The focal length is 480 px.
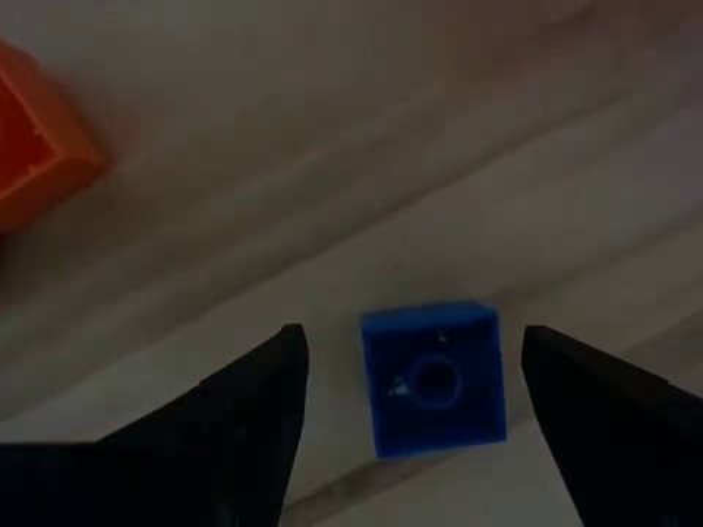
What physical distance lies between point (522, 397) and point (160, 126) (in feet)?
0.406

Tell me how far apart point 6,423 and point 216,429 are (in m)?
0.107

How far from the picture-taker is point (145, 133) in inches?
4.92

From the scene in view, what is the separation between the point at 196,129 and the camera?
4.93 inches

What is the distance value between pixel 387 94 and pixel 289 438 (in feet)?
0.288

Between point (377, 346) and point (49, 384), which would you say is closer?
point (377, 346)

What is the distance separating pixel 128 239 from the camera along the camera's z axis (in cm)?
12.8

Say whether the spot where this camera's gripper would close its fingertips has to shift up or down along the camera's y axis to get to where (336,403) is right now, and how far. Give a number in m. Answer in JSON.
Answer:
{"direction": "down", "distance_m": 0.019}

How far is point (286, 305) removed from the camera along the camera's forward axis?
5.13 inches

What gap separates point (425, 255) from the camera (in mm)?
130

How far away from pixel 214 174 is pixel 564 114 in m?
0.096

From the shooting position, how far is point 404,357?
0.366 feet

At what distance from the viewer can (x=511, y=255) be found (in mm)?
130

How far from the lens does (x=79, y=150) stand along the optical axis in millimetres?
113

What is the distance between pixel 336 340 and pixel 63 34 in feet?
0.342

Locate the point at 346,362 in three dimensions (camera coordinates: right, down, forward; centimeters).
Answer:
(-0.1, 2.8, 13.2)

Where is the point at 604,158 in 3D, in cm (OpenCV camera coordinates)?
(7.0, -2.9, 12.8)

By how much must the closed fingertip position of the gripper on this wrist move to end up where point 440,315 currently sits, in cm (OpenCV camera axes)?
(0.5, -0.7, 0.6)

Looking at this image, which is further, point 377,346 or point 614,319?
point 614,319

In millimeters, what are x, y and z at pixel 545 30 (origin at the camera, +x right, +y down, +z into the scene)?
(52, -63, 124)

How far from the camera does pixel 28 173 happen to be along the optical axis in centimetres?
10.5

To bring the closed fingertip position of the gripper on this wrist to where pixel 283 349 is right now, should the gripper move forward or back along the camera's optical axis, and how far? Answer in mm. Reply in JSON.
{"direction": "back", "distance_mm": 18}

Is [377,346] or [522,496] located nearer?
[377,346]

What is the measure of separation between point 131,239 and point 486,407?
0.101 meters

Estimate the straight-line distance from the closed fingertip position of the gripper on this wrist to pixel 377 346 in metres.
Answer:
0.011
